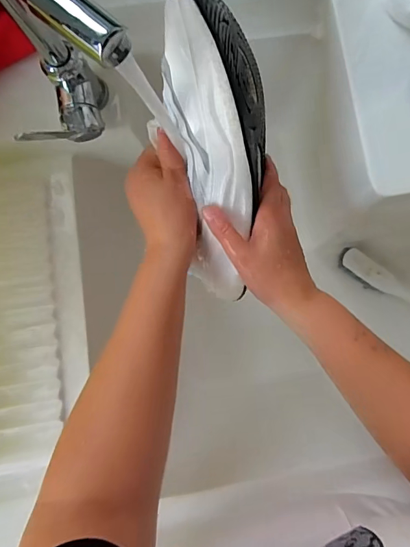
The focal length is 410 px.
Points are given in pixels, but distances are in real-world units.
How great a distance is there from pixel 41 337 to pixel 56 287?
0.180 ft

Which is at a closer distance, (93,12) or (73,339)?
(93,12)

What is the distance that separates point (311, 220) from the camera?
64.2 centimetres

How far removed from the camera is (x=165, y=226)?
365 mm

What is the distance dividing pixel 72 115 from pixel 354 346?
0.349m

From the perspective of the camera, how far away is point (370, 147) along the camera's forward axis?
40.8 cm

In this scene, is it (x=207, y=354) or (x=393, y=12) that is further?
(x=207, y=354)

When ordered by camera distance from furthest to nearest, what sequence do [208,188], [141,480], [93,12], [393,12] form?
[393,12] > [208,188] > [141,480] > [93,12]

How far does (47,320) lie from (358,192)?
379 mm

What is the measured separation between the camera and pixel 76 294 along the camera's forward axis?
47.9 cm

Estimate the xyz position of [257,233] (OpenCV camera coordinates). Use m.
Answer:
(0.048, -0.037, 0.366)

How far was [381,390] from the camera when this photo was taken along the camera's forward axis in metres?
0.347

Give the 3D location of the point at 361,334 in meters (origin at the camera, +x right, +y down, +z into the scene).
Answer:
(0.137, 0.053, 0.352)

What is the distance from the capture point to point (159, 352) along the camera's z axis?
0.352 metres

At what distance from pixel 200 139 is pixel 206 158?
0.058 feet

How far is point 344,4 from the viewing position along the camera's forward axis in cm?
40.8

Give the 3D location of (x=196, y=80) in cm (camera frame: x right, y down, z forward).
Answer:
(-0.6, -14.4, 29.6)

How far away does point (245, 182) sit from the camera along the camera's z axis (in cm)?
35.3

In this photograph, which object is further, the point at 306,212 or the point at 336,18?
the point at 306,212

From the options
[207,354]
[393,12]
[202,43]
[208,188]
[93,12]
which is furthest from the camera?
[207,354]

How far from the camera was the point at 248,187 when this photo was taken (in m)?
0.358

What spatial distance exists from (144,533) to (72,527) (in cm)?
6.5

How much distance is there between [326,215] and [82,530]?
511mm
